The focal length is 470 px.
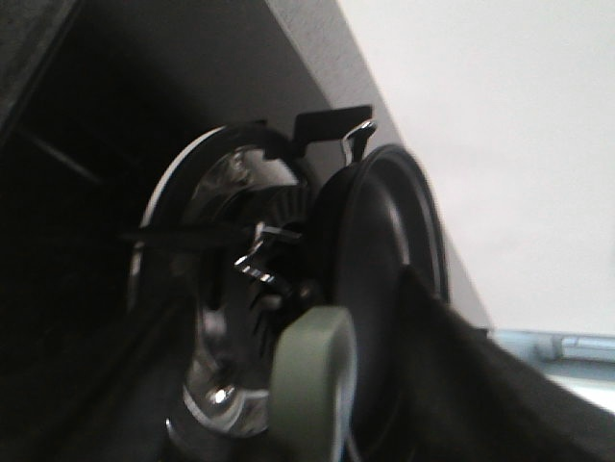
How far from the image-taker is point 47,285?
0.168 meters

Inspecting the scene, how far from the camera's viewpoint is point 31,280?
16.3 centimetres

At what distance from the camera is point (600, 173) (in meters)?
0.547

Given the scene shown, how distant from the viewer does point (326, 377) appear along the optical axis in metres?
0.095

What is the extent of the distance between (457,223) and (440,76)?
1.083 ft

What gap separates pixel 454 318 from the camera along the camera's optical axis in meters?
0.095

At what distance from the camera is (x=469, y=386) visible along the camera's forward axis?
0.080 meters

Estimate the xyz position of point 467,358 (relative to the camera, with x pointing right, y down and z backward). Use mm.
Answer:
(28, 26, -83)

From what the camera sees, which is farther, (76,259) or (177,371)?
(76,259)

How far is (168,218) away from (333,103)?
0.784ft

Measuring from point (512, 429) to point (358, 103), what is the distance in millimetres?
407

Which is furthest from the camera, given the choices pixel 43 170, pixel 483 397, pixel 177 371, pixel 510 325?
pixel 510 325

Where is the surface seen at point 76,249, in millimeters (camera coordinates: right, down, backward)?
(-87, 15, -178)

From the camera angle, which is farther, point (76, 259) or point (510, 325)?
point (510, 325)

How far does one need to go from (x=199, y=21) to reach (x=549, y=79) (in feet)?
1.104

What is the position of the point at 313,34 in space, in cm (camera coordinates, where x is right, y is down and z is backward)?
(0.4, -13.8, -37.2)

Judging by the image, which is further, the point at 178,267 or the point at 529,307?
the point at 529,307

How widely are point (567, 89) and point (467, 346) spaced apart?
439 millimetres

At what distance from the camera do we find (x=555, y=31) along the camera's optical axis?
1.278 feet

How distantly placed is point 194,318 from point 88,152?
103 millimetres

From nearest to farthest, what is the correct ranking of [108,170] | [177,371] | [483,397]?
1. [483,397]
2. [177,371]
3. [108,170]

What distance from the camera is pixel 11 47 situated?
162mm

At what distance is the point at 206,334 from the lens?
214 mm
